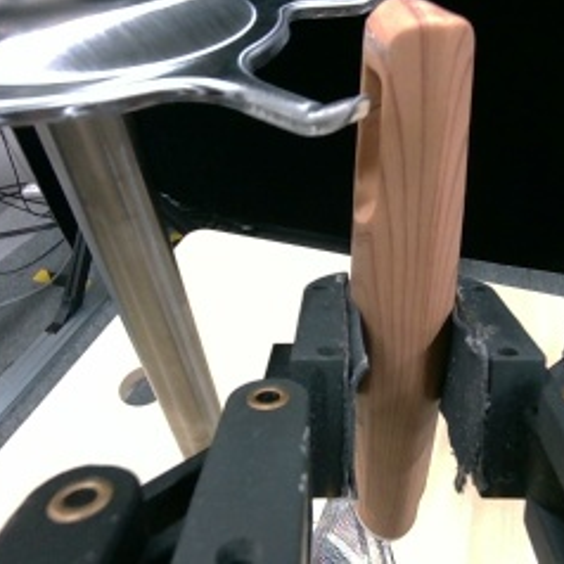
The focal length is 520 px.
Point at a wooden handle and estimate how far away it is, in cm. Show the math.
Location: (408, 259)
Edges: (351, 264), (455, 270)
Apparent span = √((455 − 351)² + (270 − 264)²) = 104 px
Physical span ≈ 1.8 cm
Distance from the camera = focal length × physical span ÷ apparent span = 520 × 1.8 ÷ 104 = 9.0 cm
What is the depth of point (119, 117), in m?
0.107
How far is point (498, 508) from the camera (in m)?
0.430
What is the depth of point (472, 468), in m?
0.083
